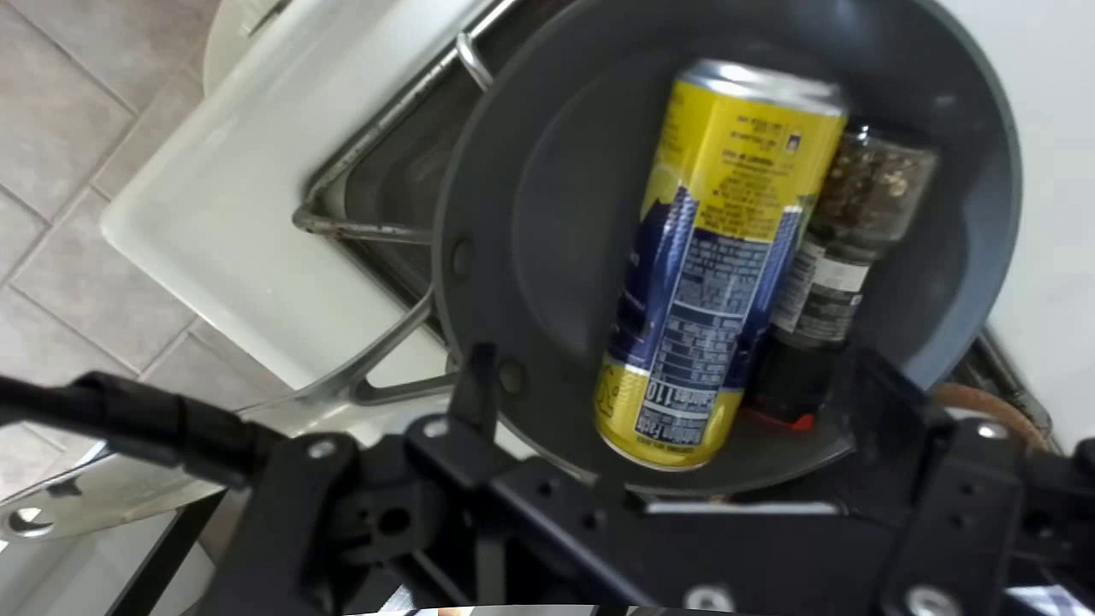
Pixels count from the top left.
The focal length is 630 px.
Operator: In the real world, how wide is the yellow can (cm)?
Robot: 5.3cm
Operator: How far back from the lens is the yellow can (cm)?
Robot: 20.4cm
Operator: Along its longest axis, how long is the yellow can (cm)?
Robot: 15.3cm
